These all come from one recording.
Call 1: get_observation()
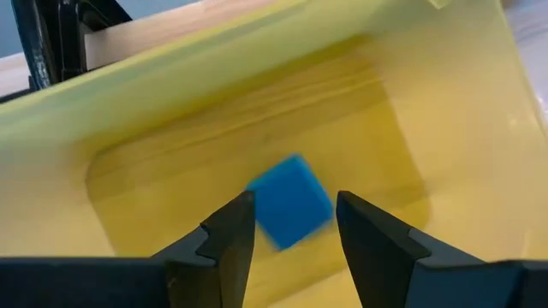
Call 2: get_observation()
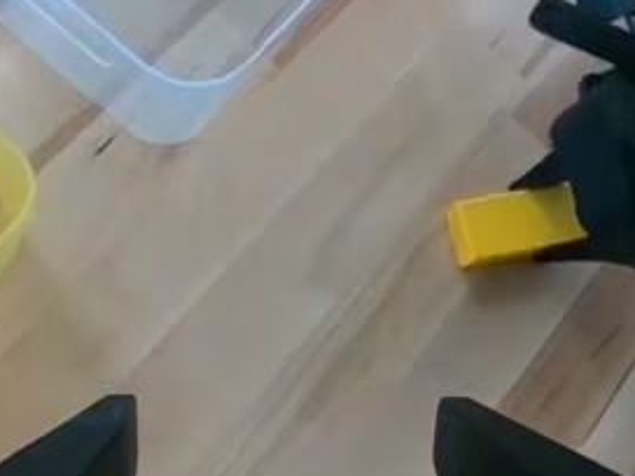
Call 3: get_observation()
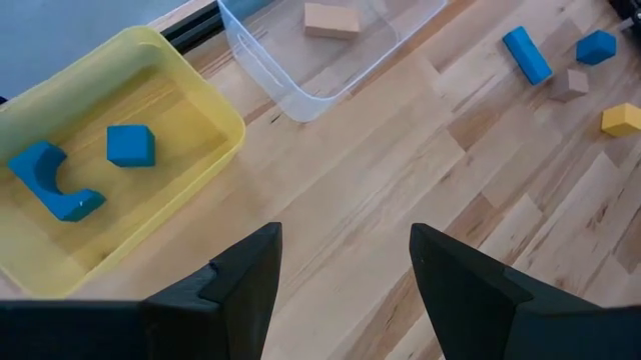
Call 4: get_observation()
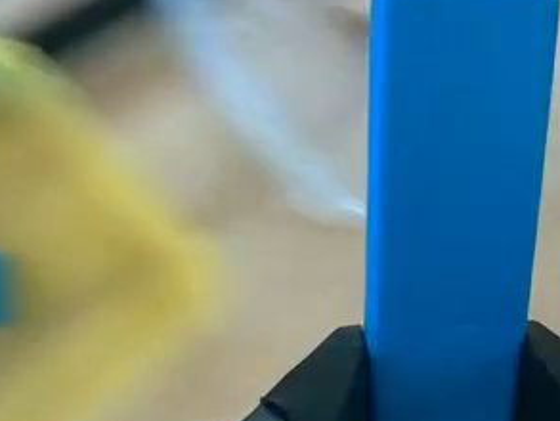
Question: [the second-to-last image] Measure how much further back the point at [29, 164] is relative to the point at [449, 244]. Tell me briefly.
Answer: Something like 6.3 inches.

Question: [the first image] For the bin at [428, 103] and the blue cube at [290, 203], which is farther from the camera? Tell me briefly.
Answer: Farther: the bin

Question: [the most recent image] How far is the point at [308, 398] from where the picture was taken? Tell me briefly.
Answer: Somewhere near 2.9 inches.

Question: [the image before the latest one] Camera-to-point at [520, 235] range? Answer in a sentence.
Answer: Its depth is about 15.0 inches.

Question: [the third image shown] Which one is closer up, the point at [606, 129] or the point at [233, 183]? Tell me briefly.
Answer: Looks like the point at [233, 183].

